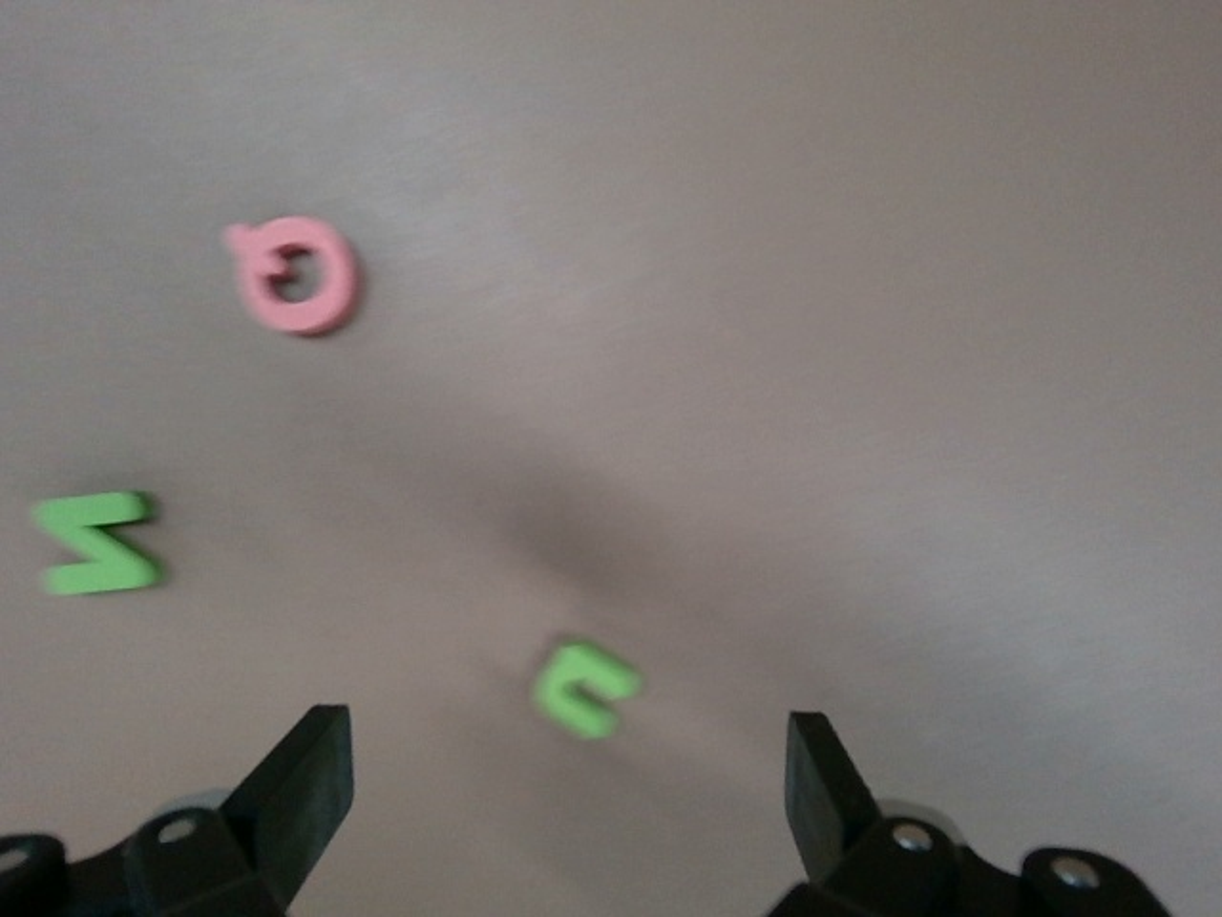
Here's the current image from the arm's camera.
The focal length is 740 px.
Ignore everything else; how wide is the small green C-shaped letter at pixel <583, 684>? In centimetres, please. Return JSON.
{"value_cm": 2.4}
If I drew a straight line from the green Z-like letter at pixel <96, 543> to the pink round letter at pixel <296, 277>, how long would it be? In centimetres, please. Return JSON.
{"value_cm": 10.2}
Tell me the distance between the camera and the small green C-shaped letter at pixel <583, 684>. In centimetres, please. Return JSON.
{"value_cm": 22.9}
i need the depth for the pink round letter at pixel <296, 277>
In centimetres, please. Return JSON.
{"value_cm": 22.2}
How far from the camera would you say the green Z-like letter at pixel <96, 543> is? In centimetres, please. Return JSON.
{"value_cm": 22.4}
